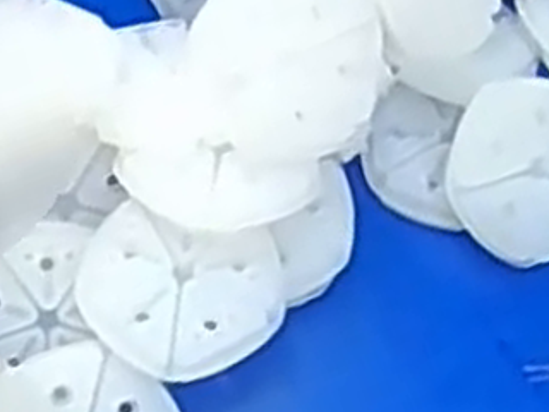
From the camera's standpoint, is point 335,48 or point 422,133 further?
point 422,133

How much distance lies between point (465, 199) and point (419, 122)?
0.081 feet

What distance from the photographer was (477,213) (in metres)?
0.282

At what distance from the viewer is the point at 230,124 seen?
25.9cm

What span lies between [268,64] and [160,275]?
0.045m

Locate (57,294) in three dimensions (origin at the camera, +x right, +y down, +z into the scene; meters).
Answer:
(-0.043, 0.017, 0.268)

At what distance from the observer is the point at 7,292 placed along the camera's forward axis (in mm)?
265

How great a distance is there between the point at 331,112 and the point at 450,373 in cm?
6.3

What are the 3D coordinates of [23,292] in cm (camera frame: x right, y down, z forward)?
(-4.9, 1.7, 26.6)

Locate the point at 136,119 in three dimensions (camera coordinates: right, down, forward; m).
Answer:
(-0.026, -0.017, 0.259)

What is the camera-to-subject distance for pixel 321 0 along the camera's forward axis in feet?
0.860

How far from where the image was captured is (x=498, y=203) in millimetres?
282

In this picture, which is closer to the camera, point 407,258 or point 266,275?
point 266,275

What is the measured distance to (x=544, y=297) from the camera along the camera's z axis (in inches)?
11.34

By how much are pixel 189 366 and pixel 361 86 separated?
63 millimetres

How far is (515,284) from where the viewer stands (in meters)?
0.290

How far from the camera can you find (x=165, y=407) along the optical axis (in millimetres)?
262

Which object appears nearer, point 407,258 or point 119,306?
point 119,306

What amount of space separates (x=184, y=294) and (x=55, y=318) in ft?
0.094

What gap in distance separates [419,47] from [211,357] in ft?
0.271

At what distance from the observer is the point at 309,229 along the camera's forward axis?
272 mm
